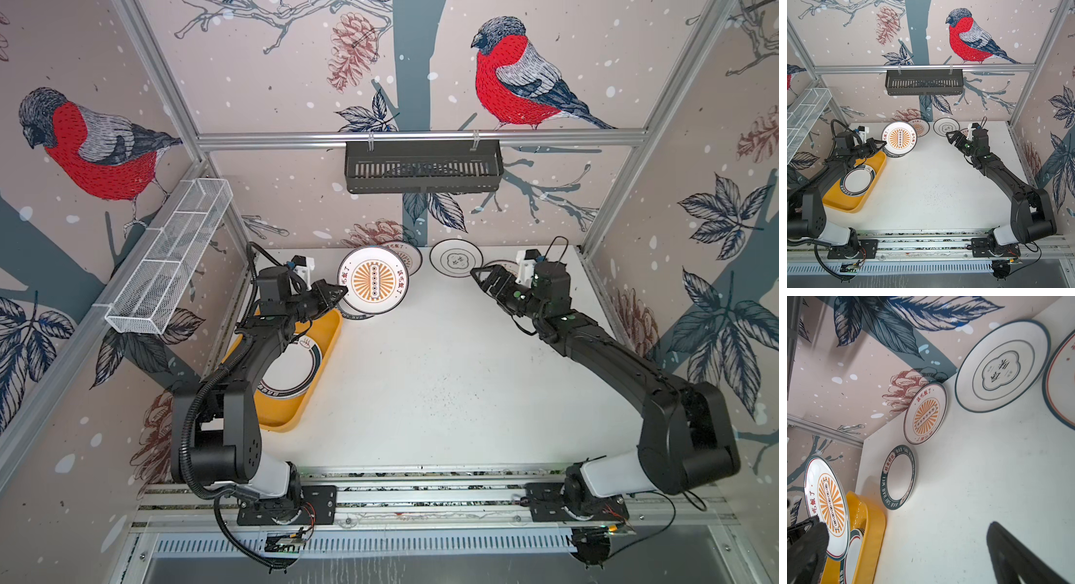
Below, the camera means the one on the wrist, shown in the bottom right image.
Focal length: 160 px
In the gripper's forward direction, the gap from the tips to the emblem plate at (1002, 365) measures eleven inches.
The lateral and vertical move bringing the gripper in line with the emblem plate at (1002, 365) is eight inches to the right and two inches up.
